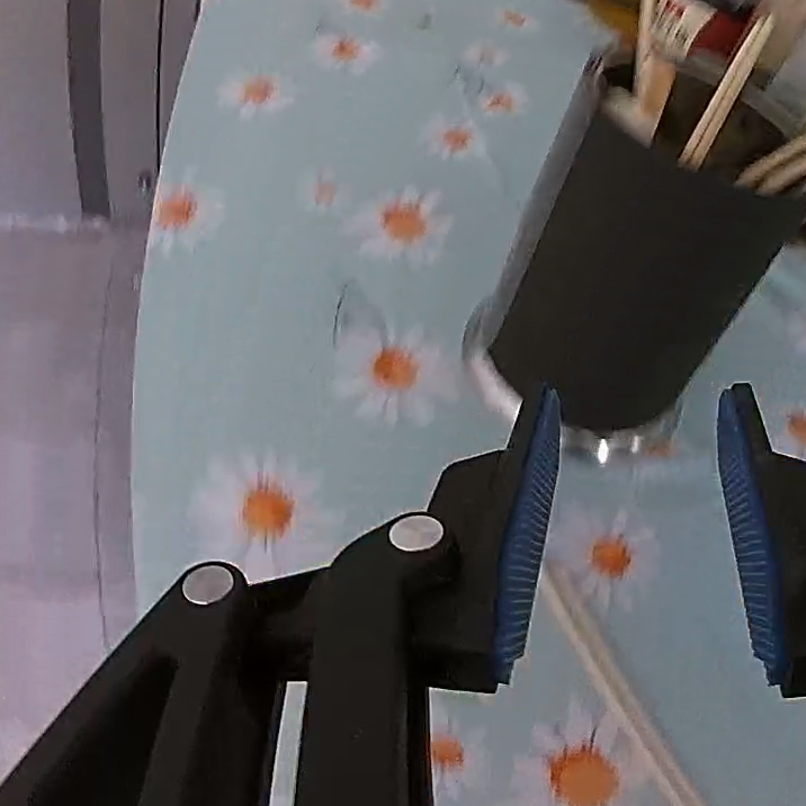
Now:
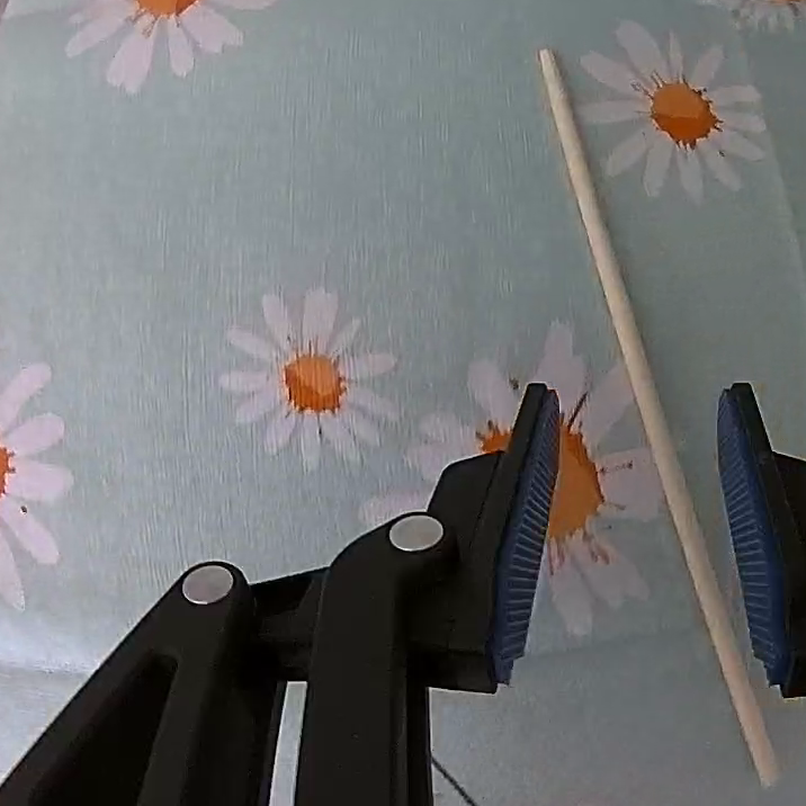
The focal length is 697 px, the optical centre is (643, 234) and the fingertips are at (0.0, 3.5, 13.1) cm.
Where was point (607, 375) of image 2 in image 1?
[605, 716]
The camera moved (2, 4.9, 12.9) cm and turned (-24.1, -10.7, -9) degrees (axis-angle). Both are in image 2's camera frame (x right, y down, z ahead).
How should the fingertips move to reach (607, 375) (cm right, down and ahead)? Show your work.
In image 1: (605, 716)
Lens distortion: too large to triangulate
Depth ≈ 15.5 cm
Right of the camera = (x - centre x) · depth / focal length = (607 - 643) · 15.5 / 697 = -0.8 cm
Down from the camera = (y - centre y) · depth / focal length = (375 - 234) · 15.5 / 697 = 3.1 cm
From the fingertips = (right, down, depth) - fingertips = (-0.8, 3.1, 15.5) - (0.0, 3.5, 13.1) = (-0.8, -0.4, 2.4) cm
Would the fingertips close on that exact spot? no
